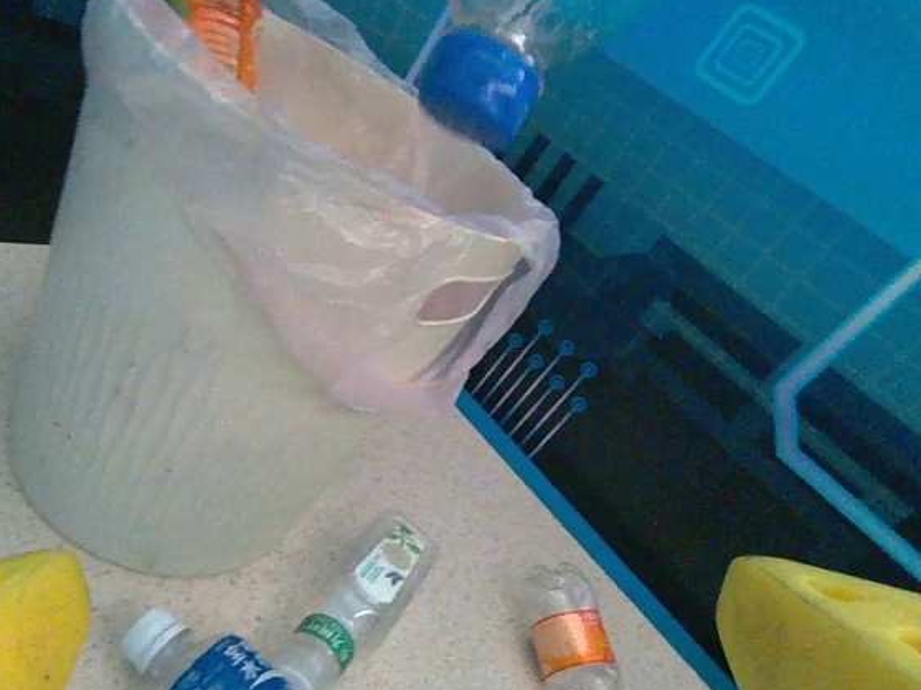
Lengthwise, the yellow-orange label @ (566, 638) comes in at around 6 centimeters.
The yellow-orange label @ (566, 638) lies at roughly 50 centimeters from the camera.
